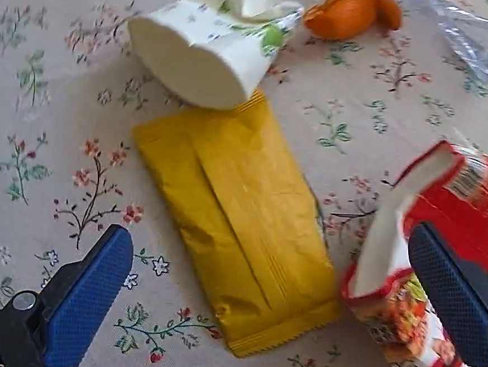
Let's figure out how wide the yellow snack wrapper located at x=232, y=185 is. 6.7 cm
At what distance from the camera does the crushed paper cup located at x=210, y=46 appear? 15.2 cm
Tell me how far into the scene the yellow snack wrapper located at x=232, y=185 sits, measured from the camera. 16.4 cm
